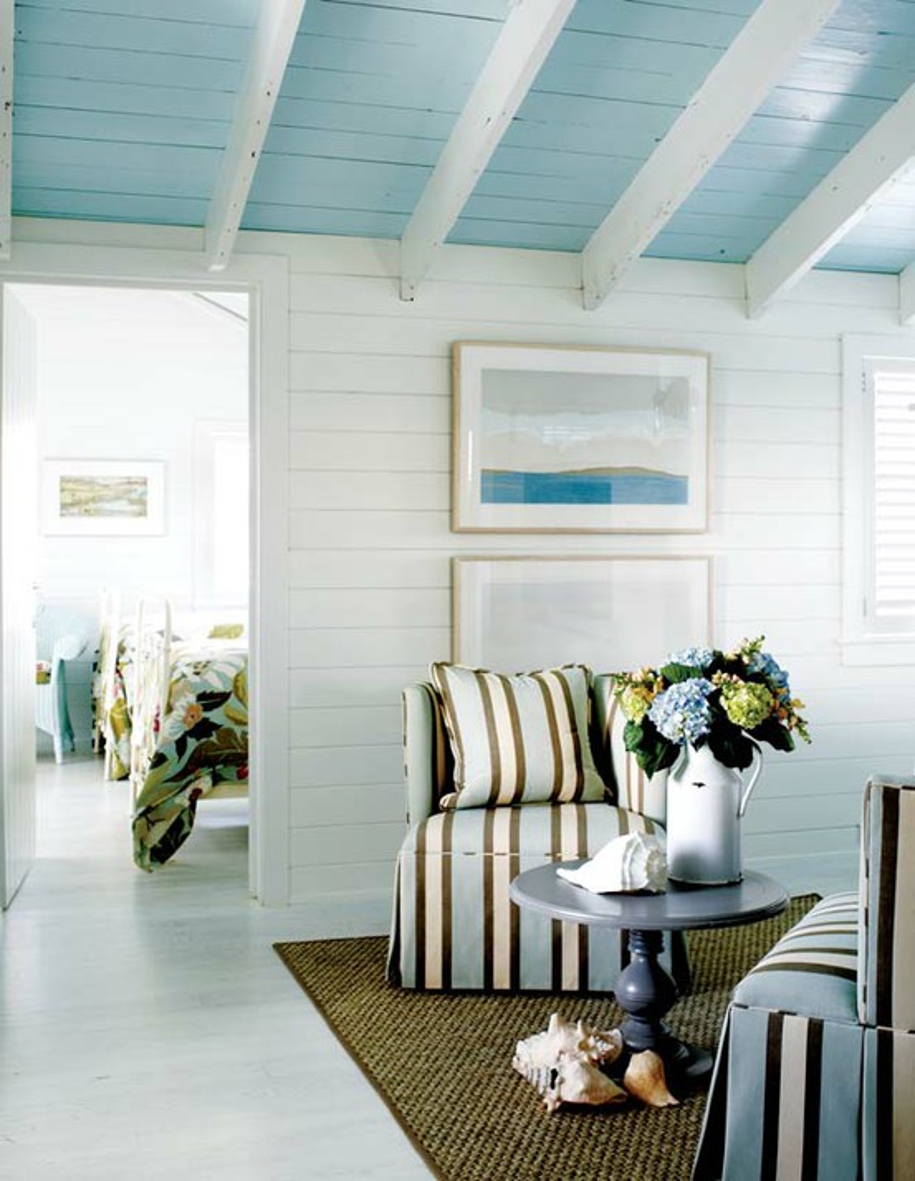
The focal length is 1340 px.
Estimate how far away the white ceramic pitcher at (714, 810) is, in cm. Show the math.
Edge pixels: (745, 734), (718, 886)
Actual size: about 35.7 cm
Apparent size = sqrt((745 - 718)^2 + (886 - 734)^2) = 154 px
Depth = focal length * actual size / apparent size = 1340 * 35.7 / 154 = 310.6 cm
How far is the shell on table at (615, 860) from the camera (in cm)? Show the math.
Edge pixels: (557, 869), (667, 863)
Actual size: about 24.7 cm
Apparent size = sqrt((667 - 557)^2 + (869 - 863)^2) = 110 px
Depth = focal length * actual size / apparent size = 1340 * 24.7 / 110 = 300.9 cm
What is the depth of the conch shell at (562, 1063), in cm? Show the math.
Edge pixels: (513, 1055), (620, 1054)
Actual size: about 23.6 cm
Apparent size = sqrt((620 - 513)^2 + (1055 - 1054)^2) = 107 px
Depth = focal length * actual size / apparent size = 1340 * 23.6 / 107 = 295.6 cm
